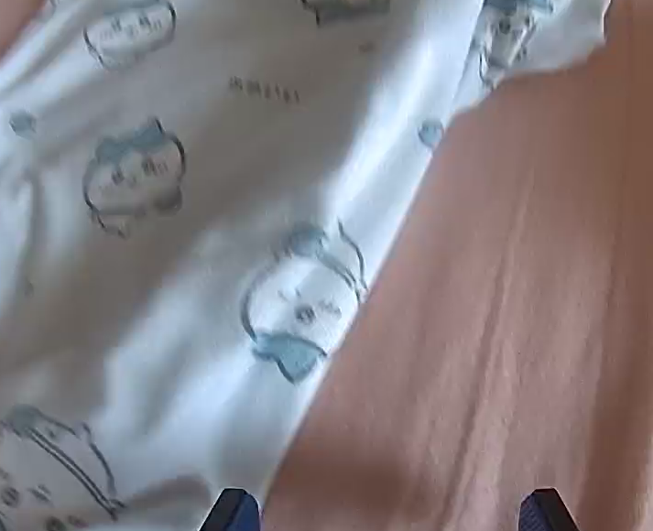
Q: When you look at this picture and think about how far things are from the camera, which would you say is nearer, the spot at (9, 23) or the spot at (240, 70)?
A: Going with the spot at (240, 70).
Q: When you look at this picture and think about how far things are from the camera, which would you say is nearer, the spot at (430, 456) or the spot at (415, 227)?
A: Going with the spot at (430, 456).
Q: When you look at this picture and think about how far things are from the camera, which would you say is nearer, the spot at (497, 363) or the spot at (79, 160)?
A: Going with the spot at (497, 363).
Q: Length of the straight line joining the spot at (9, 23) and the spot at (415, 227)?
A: Close to 253 mm.
